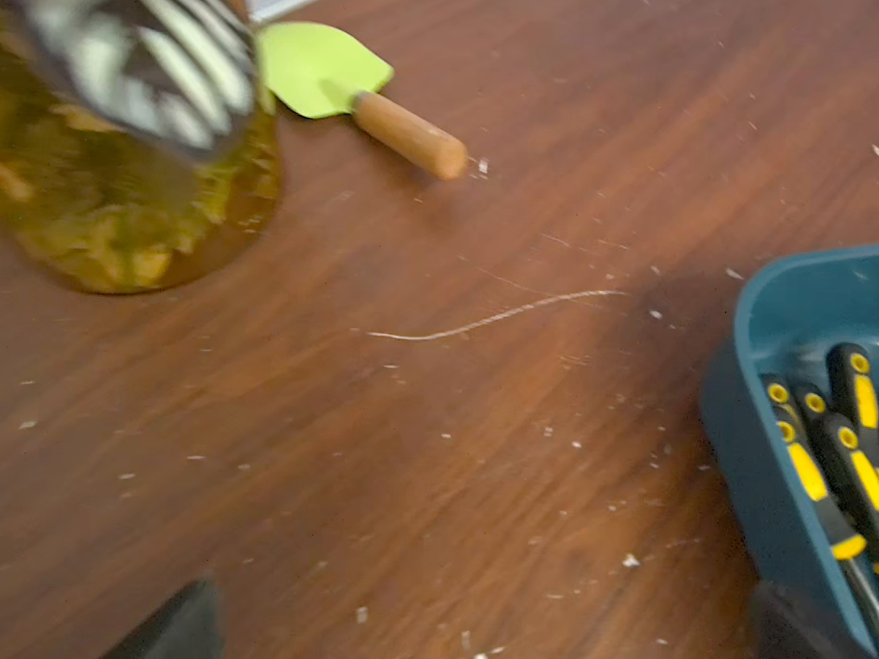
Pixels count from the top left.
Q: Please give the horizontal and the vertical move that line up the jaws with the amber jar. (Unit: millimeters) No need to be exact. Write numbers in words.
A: One hundred fifty-eight millimetres to the left / three millimetres up
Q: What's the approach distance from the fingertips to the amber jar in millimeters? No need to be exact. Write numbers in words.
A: One hundred sixty-eight millimetres
